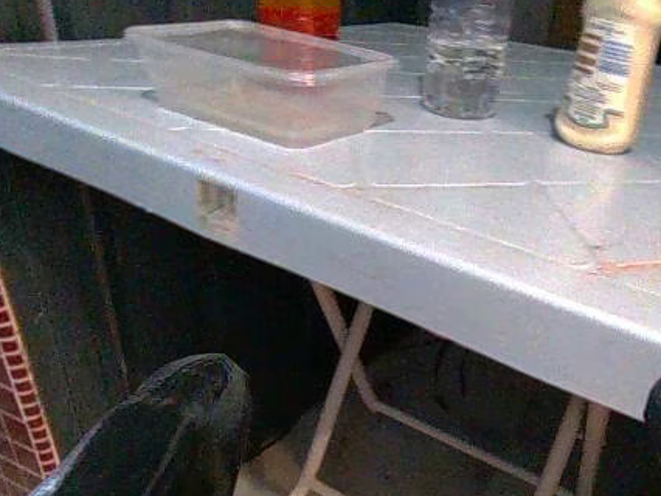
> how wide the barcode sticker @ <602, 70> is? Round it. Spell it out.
Four centimetres.
